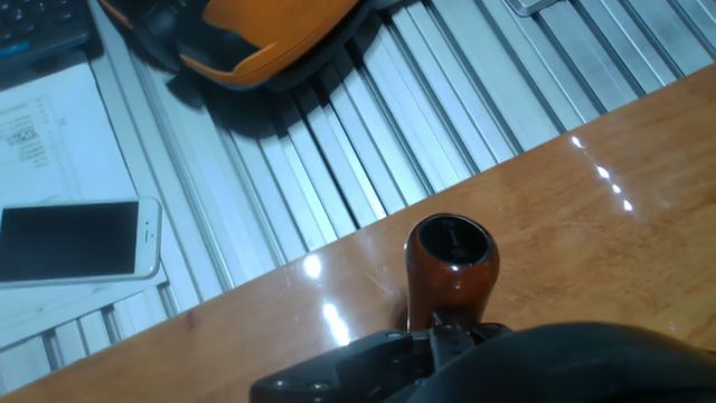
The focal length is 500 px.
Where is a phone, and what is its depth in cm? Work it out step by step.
Pixel: (71, 242)
Edges: (78, 203), (82, 281)
Apparent span = sqrt((82 - 78)**2 + (281 - 203)**2) = 78 px
Physical span ~ 6.5 cm
Distance from the camera = focal length * physical span / apparent span = 500 * 6.5 / 78 = 41.7 cm
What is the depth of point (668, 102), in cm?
46.8
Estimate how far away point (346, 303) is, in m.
0.399
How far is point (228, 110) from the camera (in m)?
0.453
